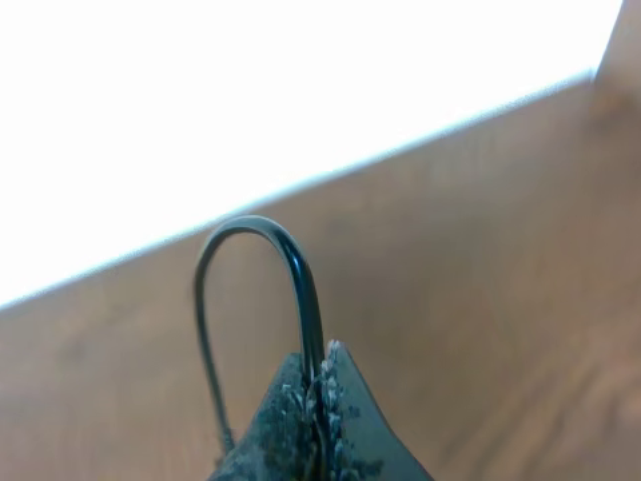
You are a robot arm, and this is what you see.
(1) Judging from the image, how far is pixel (148, 293) from pixel (638, 63)?
A) 49.3in B) 24.0in
Solution: B
(2) At what distance from the camera does pixel (597, 87) appear?
A) 48.2in B) 22.2in
Solution: B
(3) How far from the camera would you say pixel (321, 161) is?
A) 19.8in B) 13.1in
Solution: A
(4) depth from camera for pixel (148, 293)
A) 32.9in B) 18.3in
Solution: B
